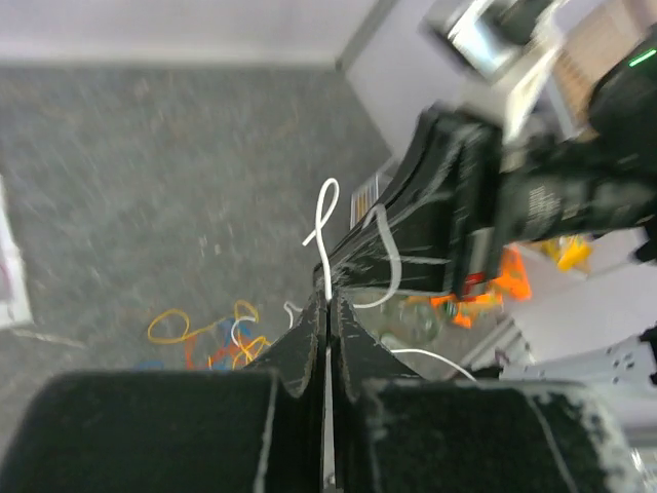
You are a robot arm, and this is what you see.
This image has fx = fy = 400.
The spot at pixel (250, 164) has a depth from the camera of 69.6 centimetres.
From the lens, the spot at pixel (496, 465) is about 3.0 centimetres away.
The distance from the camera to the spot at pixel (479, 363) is 77.8 centimetres.
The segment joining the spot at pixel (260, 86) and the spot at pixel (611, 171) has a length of 70.3 centimetres.
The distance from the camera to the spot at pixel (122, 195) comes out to 55.4 centimetres.
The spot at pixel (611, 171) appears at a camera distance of 22.3 centimetres.
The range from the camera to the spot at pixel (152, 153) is 60.6 centimetres.
